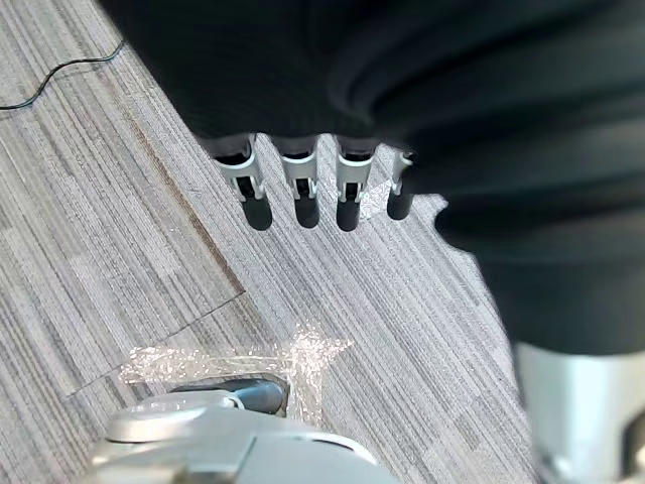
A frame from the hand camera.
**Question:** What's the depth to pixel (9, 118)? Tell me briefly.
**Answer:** About 53.8 centimeters from the camera.

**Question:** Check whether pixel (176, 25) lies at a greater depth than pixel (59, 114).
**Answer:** nope

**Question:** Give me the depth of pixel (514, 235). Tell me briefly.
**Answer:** The camera is 7.1 centimeters from pixel (514, 235).

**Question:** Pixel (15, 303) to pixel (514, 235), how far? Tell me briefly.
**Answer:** Straight line: 69.5 centimeters.

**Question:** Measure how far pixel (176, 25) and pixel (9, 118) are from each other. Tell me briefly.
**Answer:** ~75.0 centimeters

